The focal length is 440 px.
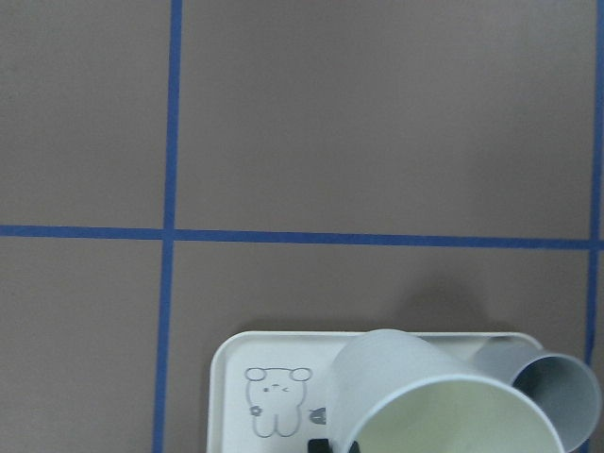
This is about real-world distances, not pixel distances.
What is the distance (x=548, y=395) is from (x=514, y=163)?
0.21 meters

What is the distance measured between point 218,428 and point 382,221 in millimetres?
240

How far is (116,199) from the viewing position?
39.3 cm

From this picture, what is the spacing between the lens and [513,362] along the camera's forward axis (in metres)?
0.34

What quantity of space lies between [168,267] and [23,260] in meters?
0.13

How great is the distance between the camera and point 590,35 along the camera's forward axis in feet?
1.38

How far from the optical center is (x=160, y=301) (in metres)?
0.40

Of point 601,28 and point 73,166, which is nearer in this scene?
point 73,166

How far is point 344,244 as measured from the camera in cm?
40.5

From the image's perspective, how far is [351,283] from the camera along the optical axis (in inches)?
15.95

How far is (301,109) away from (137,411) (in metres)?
0.31

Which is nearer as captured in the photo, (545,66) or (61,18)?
(61,18)

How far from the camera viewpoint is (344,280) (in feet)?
1.33

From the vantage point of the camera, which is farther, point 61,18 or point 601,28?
point 601,28

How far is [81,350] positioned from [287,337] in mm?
183

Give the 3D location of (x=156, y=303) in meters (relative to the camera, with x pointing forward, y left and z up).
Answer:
(0.395, 0.131, -0.067)

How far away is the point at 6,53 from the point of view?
38.7cm

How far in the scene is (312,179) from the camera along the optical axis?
403mm

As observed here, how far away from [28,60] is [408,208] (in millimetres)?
366

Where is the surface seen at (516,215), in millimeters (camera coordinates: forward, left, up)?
(415, -202, 13)

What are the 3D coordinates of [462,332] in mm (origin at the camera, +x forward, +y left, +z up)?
(410, -150, -97)
